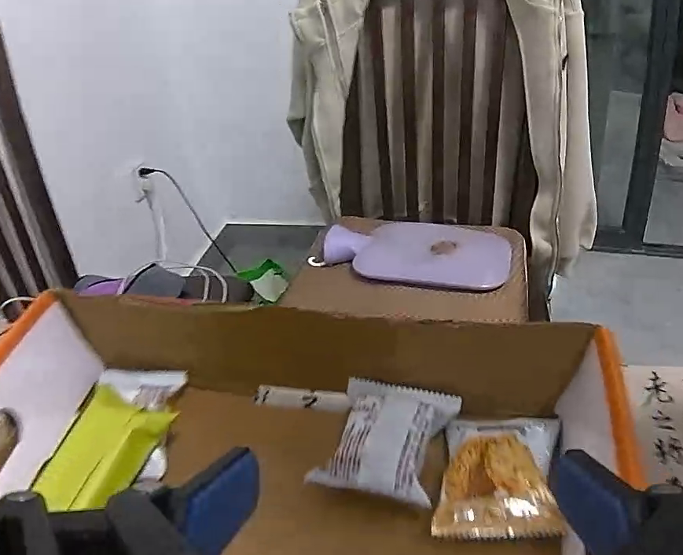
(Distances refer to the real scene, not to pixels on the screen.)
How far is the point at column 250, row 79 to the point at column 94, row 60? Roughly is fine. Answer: 50 cm
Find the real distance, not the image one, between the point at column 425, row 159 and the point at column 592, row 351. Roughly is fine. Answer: 83 cm
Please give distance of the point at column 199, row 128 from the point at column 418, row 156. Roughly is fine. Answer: 84 cm
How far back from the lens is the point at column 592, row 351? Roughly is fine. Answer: 27 cm
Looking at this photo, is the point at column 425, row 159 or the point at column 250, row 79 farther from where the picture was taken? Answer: the point at column 250, row 79
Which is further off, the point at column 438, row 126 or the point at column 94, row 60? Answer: the point at column 94, row 60
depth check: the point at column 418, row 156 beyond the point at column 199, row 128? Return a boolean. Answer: false
